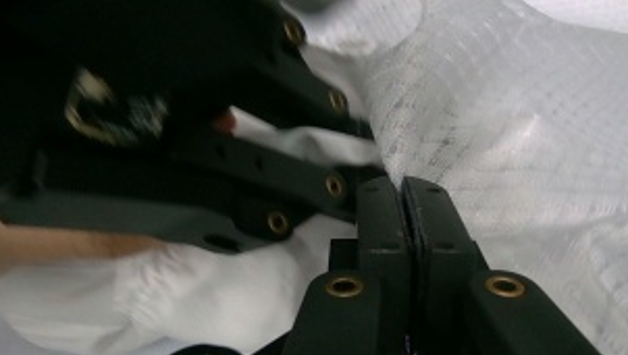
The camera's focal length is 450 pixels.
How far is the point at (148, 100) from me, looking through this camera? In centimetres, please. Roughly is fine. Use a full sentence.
From the viewpoint of this photo, the point at (148, 100) is 7 centimetres away.
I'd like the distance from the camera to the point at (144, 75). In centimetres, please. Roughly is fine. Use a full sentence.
The point at (144, 75) lies at roughly 7 centimetres from the camera.
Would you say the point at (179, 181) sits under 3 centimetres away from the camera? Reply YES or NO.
NO
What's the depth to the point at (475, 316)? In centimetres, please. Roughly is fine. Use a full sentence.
The point at (475, 316) appears at a camera distance of 8 centimetres.
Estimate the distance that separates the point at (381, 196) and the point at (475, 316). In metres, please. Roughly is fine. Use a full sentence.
In the real scene, the point at (381, 196) and the point at (475, 316) are separated by 0.05 metres, point to point.
